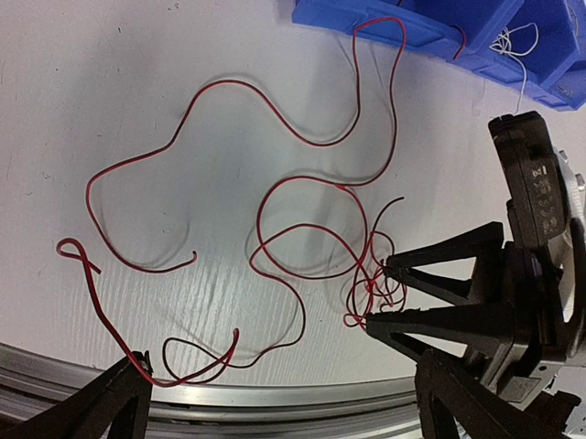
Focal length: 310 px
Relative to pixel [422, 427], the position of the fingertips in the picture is higher.
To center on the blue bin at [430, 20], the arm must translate right.
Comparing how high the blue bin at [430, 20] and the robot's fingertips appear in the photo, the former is higher.
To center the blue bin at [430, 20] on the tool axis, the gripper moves 107 mm to the right and 139 mm up.
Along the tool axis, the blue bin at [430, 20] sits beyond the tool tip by 163 mm.
